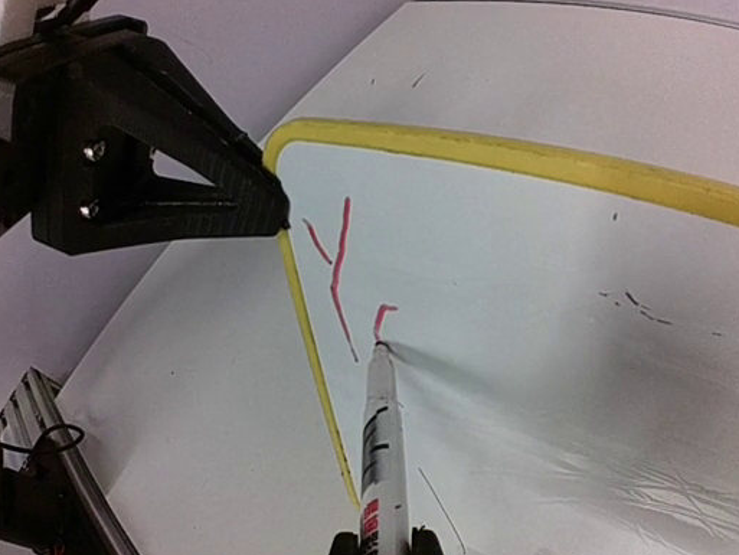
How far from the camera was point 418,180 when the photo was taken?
0.114 meters

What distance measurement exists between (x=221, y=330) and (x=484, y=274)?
0.343 meters

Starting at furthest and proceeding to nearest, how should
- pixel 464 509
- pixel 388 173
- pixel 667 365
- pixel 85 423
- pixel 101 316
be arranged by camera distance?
pixel 101 316, pixel 85 423, pixel 464 509, pixel 388 173, pixel 667 365

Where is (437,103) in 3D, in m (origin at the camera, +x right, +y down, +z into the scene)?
(0.067, -0.176, 0.478)

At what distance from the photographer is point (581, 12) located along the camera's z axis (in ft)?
1.574

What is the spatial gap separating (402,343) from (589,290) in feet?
0.219

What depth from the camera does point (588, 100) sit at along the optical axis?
0.394 metres

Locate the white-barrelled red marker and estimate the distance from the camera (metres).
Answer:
(376, 459), 0.108 metres

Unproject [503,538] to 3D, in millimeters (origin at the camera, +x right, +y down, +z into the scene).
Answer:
(51, 101, 169)

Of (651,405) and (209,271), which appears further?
(209,271)

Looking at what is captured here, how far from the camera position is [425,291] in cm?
13.2

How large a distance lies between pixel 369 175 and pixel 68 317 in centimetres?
50.9

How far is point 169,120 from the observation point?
0.135 meters

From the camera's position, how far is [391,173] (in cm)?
12.0

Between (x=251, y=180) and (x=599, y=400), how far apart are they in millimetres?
116

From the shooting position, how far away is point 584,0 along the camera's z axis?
1.682 feet

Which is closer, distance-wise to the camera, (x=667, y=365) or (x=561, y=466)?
(x=667, y=365)

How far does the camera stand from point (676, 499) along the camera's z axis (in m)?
0.104
